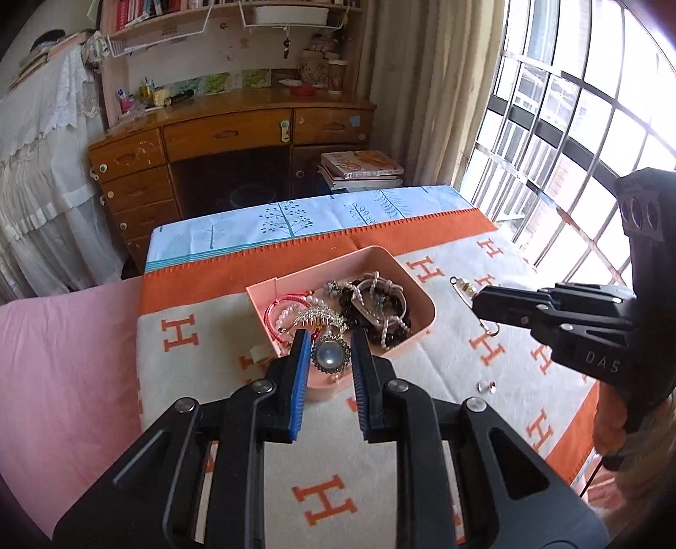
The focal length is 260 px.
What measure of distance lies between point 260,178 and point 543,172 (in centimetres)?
114.0

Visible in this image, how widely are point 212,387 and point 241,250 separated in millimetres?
200

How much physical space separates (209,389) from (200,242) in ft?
0.76

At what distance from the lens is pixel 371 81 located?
3.025 feet

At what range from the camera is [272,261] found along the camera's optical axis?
354 mm

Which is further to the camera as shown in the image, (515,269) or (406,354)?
(515,269)

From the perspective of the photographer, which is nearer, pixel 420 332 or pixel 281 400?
pixel 281 400

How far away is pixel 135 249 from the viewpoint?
979 millimetres

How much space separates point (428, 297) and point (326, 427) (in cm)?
17.6

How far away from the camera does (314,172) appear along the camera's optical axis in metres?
1.05

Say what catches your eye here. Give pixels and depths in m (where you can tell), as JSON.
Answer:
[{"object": "barred window", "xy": [592, 126]}, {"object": "round moonstone brooch", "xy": [330, 355], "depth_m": 0.124}, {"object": "pink tray", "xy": [415, 327]}, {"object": "wooden desk", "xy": [227, 135], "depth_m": 0.816}, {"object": "pink sheet", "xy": [63, 379]}, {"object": "silver leaf brooch", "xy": [314, 316], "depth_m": 0.281}]

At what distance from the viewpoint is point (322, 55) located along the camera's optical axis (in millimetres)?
1010

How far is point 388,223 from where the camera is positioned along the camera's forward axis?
1.432ft

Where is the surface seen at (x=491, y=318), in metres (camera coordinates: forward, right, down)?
(0.141, 0.102, 0.034)

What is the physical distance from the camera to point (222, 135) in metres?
0.81

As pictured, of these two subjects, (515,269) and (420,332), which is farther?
(515,269)

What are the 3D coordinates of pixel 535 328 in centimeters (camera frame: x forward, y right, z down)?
(10.9, 11.4, 3.6)

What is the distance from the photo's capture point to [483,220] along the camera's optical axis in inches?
19.27
